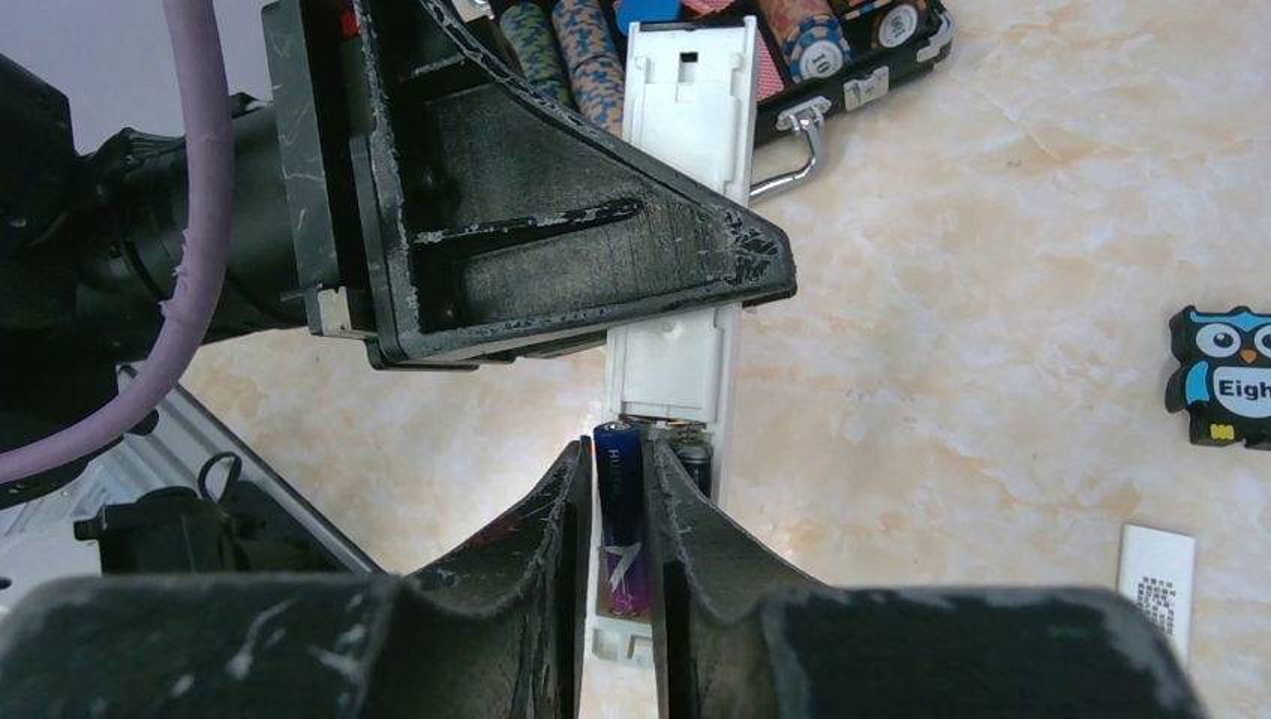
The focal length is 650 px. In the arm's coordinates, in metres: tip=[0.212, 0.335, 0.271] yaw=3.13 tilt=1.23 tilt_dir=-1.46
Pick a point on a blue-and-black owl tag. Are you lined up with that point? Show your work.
Blue-and-black owl tag: at (1220, 382)
Spot straight below the gripper: (618, 453)
Offset right in the image: about 0.229 m
Offset up in the image: about 0.067 m
Image right, in the arm's axes = (cos(yaw), sin(yaw)) = (cos(3.13), sin(3.13)) = (-1.000, 0.012)
Image up, in the arm's axes = (-sin(yaw), cos(yaw)) = (-0.012, -1.000)
Move = offset right * image right + offset up * image up = 0.229 * (-1.000, 0.012) + 0.067 * (-0.012, -1.000) = (-0.230, -0.064) m
Goal = tip + move = (0.212, 0.335) + (-0.230, -0.064) = (-0.018, 0.271) m
Length of the move = sqrt((-0.230)^2 + (-0.064)^2) = 0.239 m
Lined up (within 0.02 m)? 0.239 >= 0.02, so no
